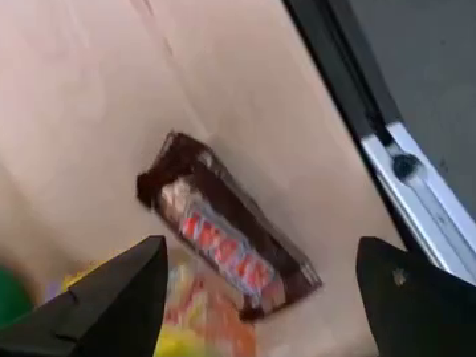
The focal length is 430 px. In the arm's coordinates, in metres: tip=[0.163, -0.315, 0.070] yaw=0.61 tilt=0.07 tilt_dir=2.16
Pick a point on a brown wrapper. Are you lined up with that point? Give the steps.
Brown wrapper: pixel (188, 189)
Where the gripper would land: (251, 175)
Gap right in the image: about -0.026 m
Gap up in the image: about -0.002 m
Image right, in the arm's axes = (cos(yaw), sin(yaw)) = (cos(0.61), sin(0.61)) = (0.820, 0.573)
Image up, in the arm's axes = (-sin(yaw), cos(yaw)) = (-0.573, 0.820)
Move = gap right * image right + gap up * image up = -0.026 * (0.820, 0.573) + (-0.002) * (-0.573, 0.820) = (-0.020, -0.017) m
New position = tip + move = (0.163, -0.315) + (-0.020, -0.017) = (0.143, -0.332) m
Length of the move = sqrt((-0.020)^2 + (-0.017)^2) = 0.026 m
Lined up (within 0.02 m)? 0.026 >= 0.02, so no
